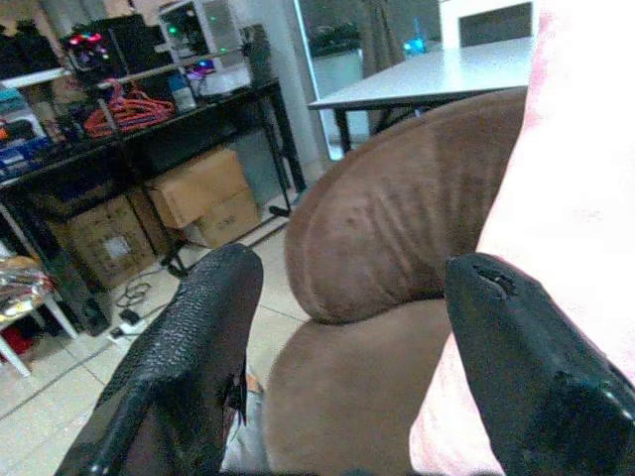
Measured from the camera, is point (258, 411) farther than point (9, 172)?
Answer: No
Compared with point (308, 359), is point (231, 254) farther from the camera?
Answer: No
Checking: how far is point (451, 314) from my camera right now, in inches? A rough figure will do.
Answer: Roughly 4 inches
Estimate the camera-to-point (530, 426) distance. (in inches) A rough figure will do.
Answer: Roughly 3 inches
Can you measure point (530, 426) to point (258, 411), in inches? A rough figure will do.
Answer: Roughly 29 inches
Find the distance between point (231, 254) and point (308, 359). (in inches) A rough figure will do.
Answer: Roughly 27 inches
